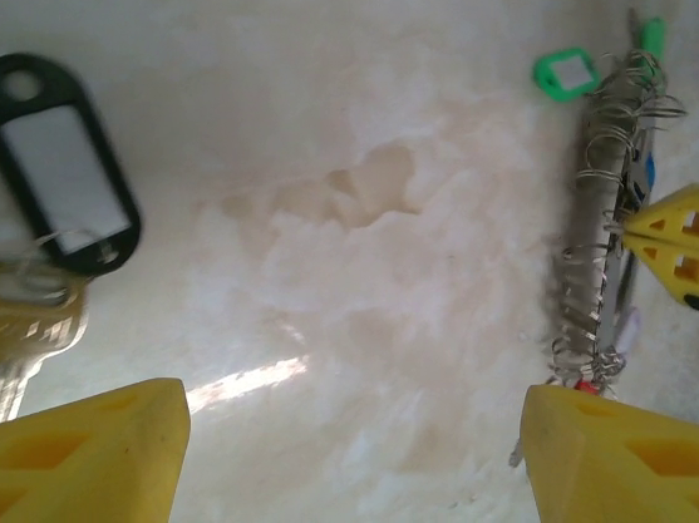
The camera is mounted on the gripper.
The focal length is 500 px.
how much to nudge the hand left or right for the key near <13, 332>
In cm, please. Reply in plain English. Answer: Close to 7.3 centimeters left.
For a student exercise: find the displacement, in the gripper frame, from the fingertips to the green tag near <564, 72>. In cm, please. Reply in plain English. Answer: Roughly 9.5 centimeters right, 3.7 centimeters up and 16.5 centimeters forward.
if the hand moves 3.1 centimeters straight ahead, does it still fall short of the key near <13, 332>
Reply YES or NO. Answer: NO
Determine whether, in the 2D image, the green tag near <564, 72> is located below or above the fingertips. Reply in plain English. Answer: The green tag near <564, 72> appears above the fingertips in the 2D image.
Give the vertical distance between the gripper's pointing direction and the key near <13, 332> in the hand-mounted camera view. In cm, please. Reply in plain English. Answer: Jog 0.6 centimeters up.
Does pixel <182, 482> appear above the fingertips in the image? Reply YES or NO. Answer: NO.
